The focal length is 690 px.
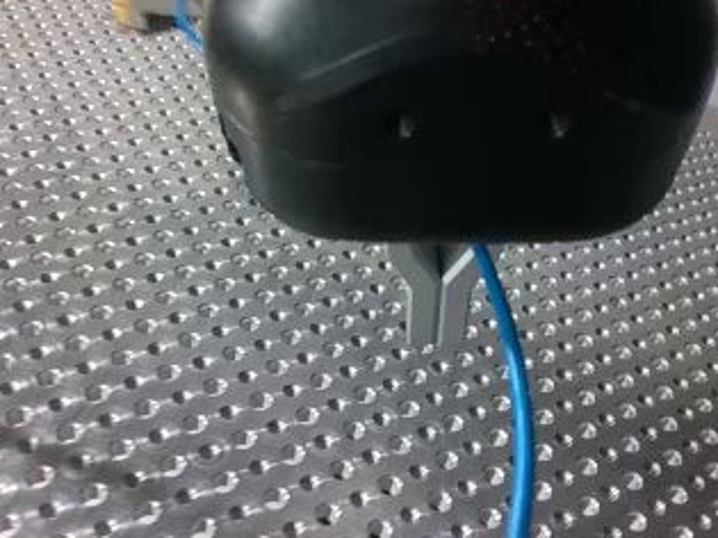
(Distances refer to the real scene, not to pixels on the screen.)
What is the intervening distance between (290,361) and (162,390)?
0.06 meters

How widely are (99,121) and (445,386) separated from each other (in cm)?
26.5

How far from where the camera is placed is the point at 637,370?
1.142 ft

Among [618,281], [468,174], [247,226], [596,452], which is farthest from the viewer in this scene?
[618,281]

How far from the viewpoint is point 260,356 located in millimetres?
307

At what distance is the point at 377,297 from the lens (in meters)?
0.35

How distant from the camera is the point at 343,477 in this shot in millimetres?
271

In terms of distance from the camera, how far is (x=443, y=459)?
28.7 centimetres

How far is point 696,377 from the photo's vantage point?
354 mm

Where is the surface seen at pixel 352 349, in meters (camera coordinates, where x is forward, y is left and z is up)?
(0.320, 0.003, -0.037)

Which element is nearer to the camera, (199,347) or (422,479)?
(422,479)

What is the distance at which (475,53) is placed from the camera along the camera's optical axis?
7.4 centimetres

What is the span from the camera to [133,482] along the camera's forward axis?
25.3 cm

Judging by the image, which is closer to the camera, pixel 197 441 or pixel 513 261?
pixel 197 441

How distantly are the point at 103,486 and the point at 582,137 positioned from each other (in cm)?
22.5

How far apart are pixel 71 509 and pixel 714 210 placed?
440 mm

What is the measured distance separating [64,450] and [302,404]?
3.58 inches

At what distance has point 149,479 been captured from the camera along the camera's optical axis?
10.01 inches

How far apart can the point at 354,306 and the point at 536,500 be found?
0.406ft

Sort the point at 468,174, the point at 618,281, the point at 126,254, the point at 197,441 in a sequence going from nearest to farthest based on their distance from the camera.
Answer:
1. the point at 468,174
2. the point at 197,441
3. the point at 126,254
4. the point at 618,281

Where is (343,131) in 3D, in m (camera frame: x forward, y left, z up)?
(0.081, 0.002, 0.016)

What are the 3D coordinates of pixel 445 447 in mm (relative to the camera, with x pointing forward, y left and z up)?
(288, -36, -75)
